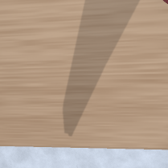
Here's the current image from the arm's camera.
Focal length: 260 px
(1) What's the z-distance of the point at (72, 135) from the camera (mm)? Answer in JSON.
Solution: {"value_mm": 151}
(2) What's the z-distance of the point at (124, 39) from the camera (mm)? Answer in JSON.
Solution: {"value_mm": 132}
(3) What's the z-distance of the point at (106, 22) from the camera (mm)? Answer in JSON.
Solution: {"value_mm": 132}
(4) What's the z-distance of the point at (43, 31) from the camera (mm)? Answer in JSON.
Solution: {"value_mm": 141}
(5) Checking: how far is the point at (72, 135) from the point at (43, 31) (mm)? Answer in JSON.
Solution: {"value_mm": 60}
